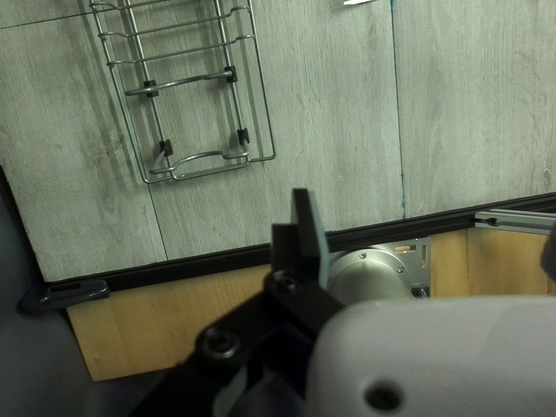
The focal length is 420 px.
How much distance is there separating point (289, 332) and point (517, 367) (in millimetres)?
48

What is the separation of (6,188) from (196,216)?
23.0cm

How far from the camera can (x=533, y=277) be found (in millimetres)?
583

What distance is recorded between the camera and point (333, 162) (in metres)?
0.51

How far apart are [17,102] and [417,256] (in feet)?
1.70

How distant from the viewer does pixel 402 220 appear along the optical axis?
21.31 inches

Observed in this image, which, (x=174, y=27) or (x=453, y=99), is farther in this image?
(x=453, y=99)

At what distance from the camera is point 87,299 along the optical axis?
19.59 inches

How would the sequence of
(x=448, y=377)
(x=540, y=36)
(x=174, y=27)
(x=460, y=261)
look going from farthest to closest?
(x=460, y=261) → (x=540, y=36) → (x=174, y=27) → (x=448, y=377)

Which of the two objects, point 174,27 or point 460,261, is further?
point 460,261

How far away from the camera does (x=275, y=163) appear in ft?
1.65

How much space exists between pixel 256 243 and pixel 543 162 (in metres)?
0.38

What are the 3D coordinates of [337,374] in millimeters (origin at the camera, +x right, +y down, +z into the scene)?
(10, 28, 70)

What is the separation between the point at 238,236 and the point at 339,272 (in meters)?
0.14

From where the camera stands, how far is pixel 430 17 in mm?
468

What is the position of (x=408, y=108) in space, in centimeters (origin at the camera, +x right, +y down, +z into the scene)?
(15.4, -11.8, 49.7)

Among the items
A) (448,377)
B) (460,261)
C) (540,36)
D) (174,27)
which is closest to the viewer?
(448,377)

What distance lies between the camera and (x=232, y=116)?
48.0 cm

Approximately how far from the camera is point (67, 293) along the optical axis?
0.50 meters

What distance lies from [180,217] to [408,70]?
0.32m

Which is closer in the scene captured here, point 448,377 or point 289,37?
point 448,377

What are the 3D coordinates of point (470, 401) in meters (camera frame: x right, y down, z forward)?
(0.030, 0.030, 0.065)

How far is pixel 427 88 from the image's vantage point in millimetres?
492
